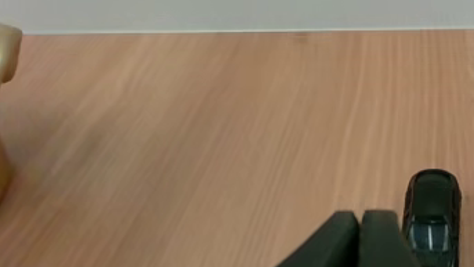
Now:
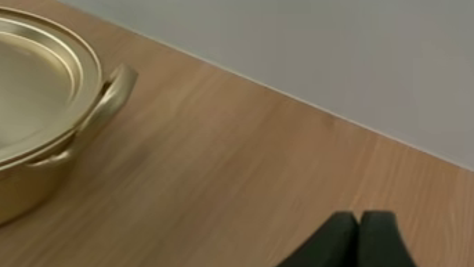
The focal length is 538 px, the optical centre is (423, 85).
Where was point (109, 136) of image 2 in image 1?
[51, 136]
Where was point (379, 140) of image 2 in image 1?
[364, 36]
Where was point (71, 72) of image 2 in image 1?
out of view
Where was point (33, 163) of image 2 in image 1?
out of view
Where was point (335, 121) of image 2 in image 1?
[308, 36]
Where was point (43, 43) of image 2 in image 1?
out of view
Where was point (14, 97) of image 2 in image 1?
out of view
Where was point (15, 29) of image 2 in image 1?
out of view
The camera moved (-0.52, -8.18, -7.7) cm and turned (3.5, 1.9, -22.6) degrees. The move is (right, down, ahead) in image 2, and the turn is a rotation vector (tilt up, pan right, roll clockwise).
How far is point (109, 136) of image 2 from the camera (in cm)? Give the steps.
Same point in image 1: (51, 136)
Lens distortion: too large to triangulate
Depth ≈ 40.6 cm
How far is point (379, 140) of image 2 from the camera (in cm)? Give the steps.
Same point in image 1: (364, 36)
Lens distortion: small
Corrected for the turn = (364, 36) rotated by (-3.5, -1.9, 22.6) degrees = (364, 46)
Disparity in y = 46 - 140 = -94 px
Pixels from centre = 46 - 85 = -39 px
Depth = (focal length × move down - pixels from centre × move ahead) / disparity = (538 × (-8.18) - (-39) × (-7.7)) / (-94) = (-4400.84 - 300.3) / (-94) = -4701.14 / (-94) = 50.0 cm
